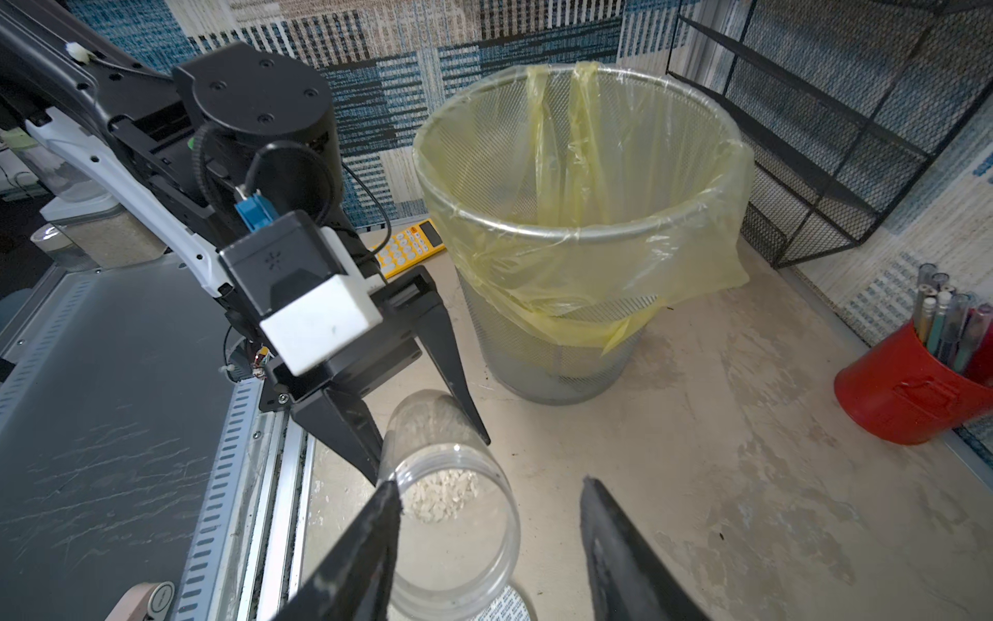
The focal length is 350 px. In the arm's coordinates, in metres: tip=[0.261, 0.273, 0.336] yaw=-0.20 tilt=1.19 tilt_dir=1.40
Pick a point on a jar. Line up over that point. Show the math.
Jar: at (460, 522)
Going straight down, the gripper lands at: (499, 537)
Offset right in the image ≈ -0.013 m
Offset up in the image ≈ 0.003 m
Image right, in the arm's axes = (cos(yaw), sin(yaw)) = (cos(-0.20), sin(-0.20)) = (0.980, -0.199)
Image up, in the arm's axes = (-sin(yaw), cos(yaw)) = (0.199, 0.980)
Move = offset right × image right + offset up × image up = -0.013 × (0.980, -0.199) + 0.003 × (0.199, 0.980) = (-0.012, 0.006) m
New position = tip + move = (0.261, 0.273) + (-0.012, 0.006) = (0.249, 0.279) m
Distance to move = √((-0.012)² + 0.006²) = 0.013 m
Lined up before moving (within 0.02 m)? 0.013 < 0.02, so yes
